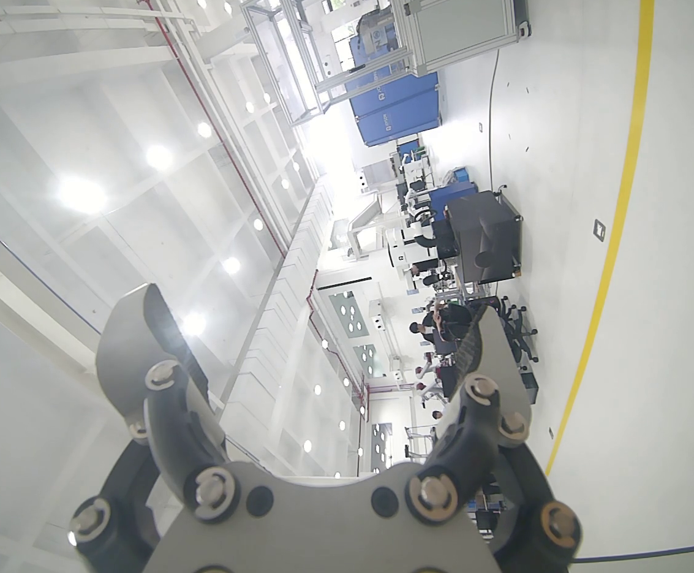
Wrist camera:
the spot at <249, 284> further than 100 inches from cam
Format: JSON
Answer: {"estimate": true}
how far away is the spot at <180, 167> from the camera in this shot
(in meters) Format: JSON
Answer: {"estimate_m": 4.509}
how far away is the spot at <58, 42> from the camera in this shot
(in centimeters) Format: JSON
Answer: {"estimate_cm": 307.3}
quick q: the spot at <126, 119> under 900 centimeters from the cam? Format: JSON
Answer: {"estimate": true}
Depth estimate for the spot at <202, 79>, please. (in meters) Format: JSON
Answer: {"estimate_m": 5.148}
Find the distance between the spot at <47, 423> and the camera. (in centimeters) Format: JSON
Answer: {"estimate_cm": 230.1}
